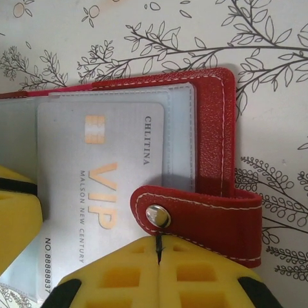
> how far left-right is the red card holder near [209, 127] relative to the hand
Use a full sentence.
The TCP must translate sideways to align with the red card holder near [209, 127], by 0.017 metres to the right.
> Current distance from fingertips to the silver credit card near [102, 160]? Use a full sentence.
The separation between the fingertips and the silver credit card near [102, 160] measures 0.039 metres.
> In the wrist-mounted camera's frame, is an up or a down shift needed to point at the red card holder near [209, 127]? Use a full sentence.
For pointing at the red card holder near [209, 127], the required shift in the wrist image is up.
